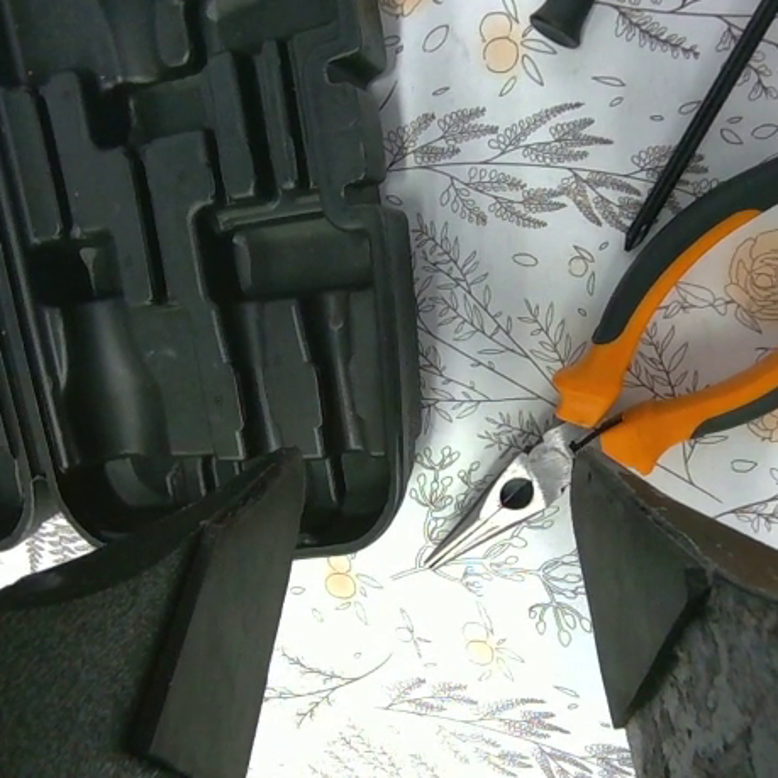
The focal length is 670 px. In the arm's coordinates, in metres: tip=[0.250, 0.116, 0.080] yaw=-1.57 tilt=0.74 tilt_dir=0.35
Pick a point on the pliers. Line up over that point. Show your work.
Pliers: at (633, 438)
Spot straight below the gripper: (506, 393)
Gap right in the image: about 0.041 m
Gap up in the image: about -0.007 m
Image right, in the arm's axes = (cos(yaw), sin(yaw)) = (cos(-1.57), sin(-1.57)) = (0.001, -1.000)
Image up, in the arm's axes = (-sin(yaw), cos(yaw)) = (1.000, 0.001)
Move = gap right * image right + gap up * image up = 0.041 * (0.001, -1.000) + (-0.007) * (1.000, 0.001) = (-0.007, -0.041) m
New position = tip + move = (0.250, 0.116) + (-0.007, -0.041) = (0.243, 0.075) m
Distance to move = sqrt((-0.007)^2 + (-0.041)^2) = 0.042 m
Lined up before the move (within 0.02 m)? 0.042 >= 0.02, so no
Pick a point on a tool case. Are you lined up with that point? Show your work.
Tool case: at (151, 277)
Spot straight below the gripper: (506, 393)
Gap right in the image: about -0.114 m
Gap up in the image: about 0.039 m
Image right, in the arm's axes = (cos(yaw), sin(yaw)) = (cos(-1.57), sin(-1.57)) = (0.001, -1.000)
Image up, in the arm's axes = (-sin(yaw), cos(yaw)) = (1.000, 0.001)
Move = gap right * image right + gap up * image up = -0.114 * (0.001, -1.000) + 0.039 * (1.000, 0.001) = (0.039, 0.114) m
New position = tip + move = (0.250, 0.116) + (0.039, 0.114) = (0.289, 0.230) m
Distance to move = sqrt(0.039^2 + 0.114^2) = 0.120 m
Lined up (within 0.02 m)? 0.120 >= 0.02, so no
